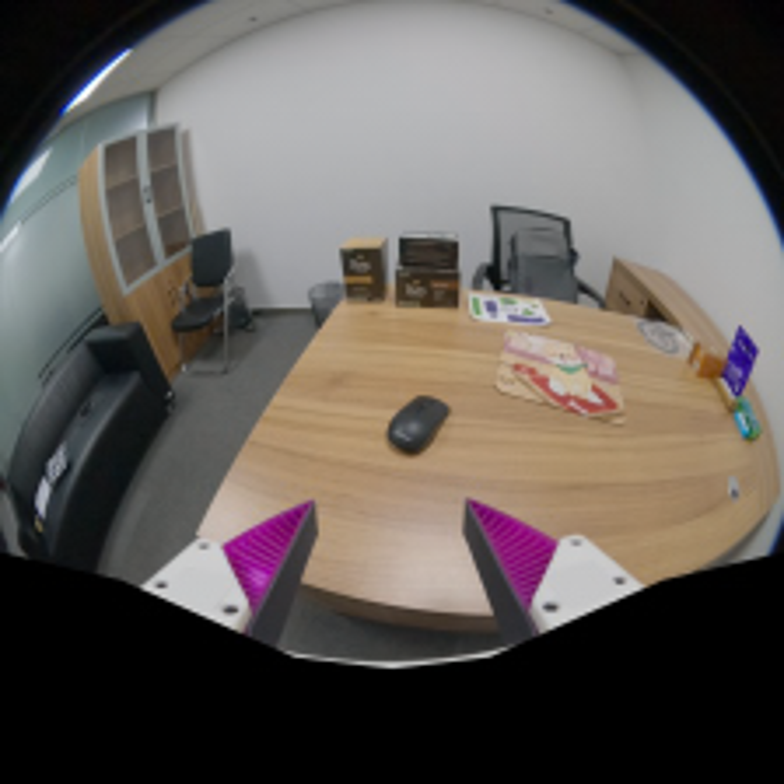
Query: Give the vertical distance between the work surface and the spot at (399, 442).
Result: Its height is 2.0 centimeters.
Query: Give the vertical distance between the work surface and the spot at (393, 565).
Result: It's 0.0 centimeters up.
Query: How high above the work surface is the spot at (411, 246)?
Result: It's 14.7 centimeters up.
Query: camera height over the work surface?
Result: It's 34.8 centimeters up.
